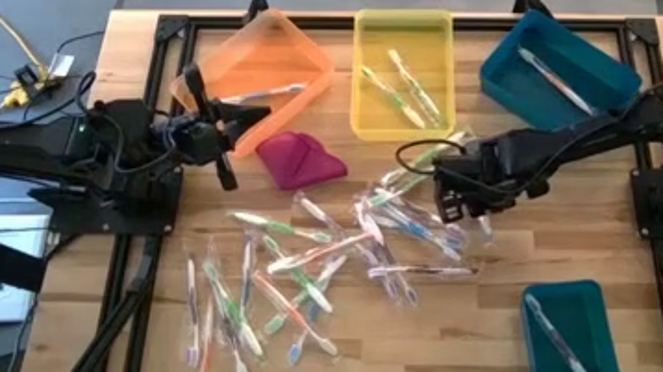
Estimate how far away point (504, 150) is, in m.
0.811
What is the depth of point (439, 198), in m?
0.950
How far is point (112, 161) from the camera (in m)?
0.908
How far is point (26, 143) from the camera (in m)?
0.775
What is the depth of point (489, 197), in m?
0.911
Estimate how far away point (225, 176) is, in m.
0.828
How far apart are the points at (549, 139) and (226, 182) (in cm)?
44.7
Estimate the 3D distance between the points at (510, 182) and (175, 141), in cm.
45.6
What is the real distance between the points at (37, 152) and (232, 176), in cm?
25.4
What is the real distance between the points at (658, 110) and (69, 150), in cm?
73.8
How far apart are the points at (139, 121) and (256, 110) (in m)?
0.170
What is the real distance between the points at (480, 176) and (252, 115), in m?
0.338
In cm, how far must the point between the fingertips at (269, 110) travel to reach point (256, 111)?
2.2
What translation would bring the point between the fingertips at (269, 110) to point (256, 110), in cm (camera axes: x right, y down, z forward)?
-1.5, 0.0, -1.6
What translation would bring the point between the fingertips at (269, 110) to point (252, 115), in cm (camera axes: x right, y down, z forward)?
-2.0, 0.8, -1.8
